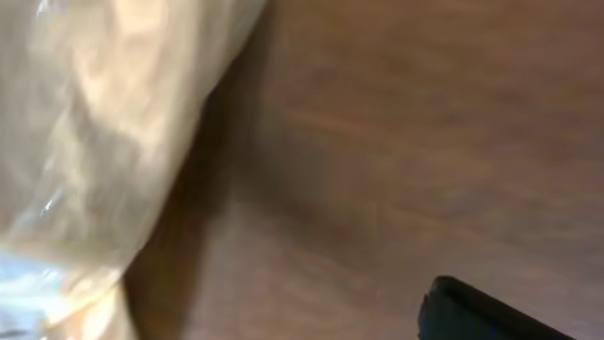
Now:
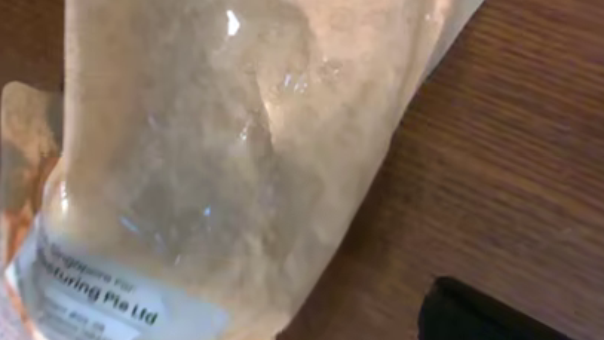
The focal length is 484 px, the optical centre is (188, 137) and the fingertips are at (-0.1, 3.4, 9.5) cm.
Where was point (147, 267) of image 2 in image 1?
out of view
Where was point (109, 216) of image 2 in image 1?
out of view
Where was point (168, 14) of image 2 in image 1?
out of view
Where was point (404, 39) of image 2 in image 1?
[192, 6]
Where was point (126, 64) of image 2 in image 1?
out of view
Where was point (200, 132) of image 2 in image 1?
[24, 115]
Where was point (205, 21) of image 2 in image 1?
[21, 16]
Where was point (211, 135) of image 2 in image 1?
[35, 116]
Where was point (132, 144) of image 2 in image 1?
out of view
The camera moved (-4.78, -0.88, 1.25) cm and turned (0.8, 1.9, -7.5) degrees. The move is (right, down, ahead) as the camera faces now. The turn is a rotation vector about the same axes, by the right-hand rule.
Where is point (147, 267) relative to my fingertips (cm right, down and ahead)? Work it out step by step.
Same point in image 1: out of view, so can't triangulate
Estimated depth: about 10.2 cm
Right of the camera = (x - centre x) * depth / focal length = (147 - 188) * 10.2 / 484 = -0.9 cm
Down from the camera = (y - centre y) * depth / focal length = (267 - 137) * 10.2 / 484 = 2.7 cm
From the fingertips = (right, down, depth) - fingertips = (-0.9, 2.7, 10.2) - (-0.1, 3.4, 9.5) = (-0.8, -0.7, 0.7) cm
Between the fingers? maybe
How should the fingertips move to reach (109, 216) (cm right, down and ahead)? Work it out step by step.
Same point in image 1: out of view, so can't triangulate
Estimated depth: about 10.1 cm
Right of the camera = (x - centre x) * depth / focal length = (109 - 188) * 10.1 / 484 = -1.6 cm
Down from the camera = (y - centre y) * depth / focal length = (216 - 137) * 10.1 / 484 = 1.6 cm
From the fingertips = (right, down, depth) - fingertips = (-1.6, 1.6, 10.1) - (-0.1, 3.4, 9.5) = (-1.5, -1.8, 0.6) cm
Between the fingers? maybe
